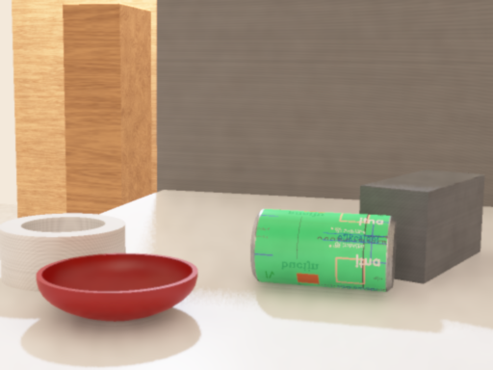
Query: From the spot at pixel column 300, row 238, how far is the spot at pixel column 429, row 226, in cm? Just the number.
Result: 12.6
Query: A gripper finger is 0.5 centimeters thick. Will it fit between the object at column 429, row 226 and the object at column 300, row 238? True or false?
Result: true
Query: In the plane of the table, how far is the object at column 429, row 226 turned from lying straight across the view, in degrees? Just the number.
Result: 56
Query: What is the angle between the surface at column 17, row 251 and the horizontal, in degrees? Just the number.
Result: 90
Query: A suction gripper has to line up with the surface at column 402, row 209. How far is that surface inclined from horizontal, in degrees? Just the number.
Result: 90
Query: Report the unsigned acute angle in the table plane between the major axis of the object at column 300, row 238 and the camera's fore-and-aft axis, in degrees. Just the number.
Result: 76
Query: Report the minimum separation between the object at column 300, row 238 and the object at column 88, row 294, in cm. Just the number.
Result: 6.4
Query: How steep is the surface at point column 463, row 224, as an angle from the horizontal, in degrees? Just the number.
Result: 90
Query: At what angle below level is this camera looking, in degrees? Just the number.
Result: 8
